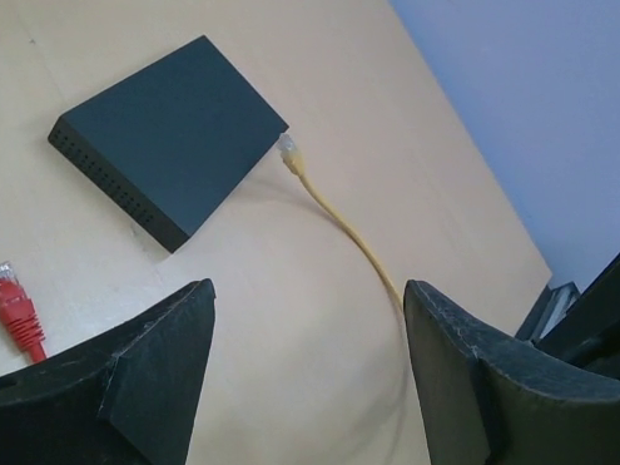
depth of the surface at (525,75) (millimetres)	699
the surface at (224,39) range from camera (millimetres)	444
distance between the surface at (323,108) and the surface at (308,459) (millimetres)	335
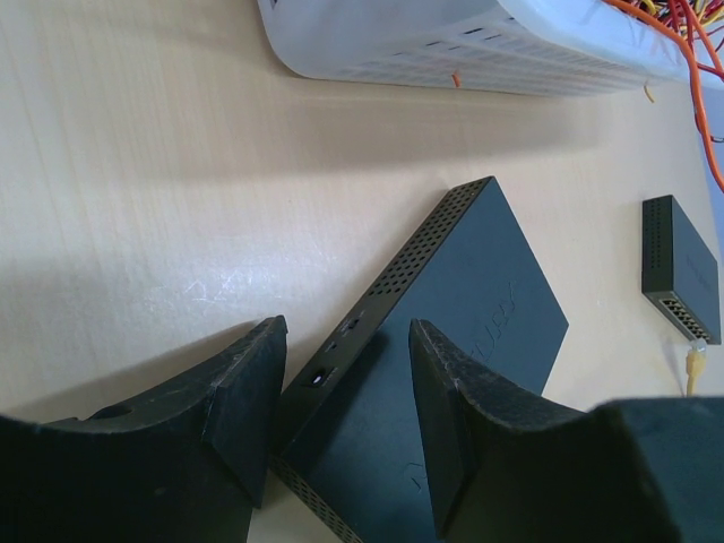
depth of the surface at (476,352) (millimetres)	186
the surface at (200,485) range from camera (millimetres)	73
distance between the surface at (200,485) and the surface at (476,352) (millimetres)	135
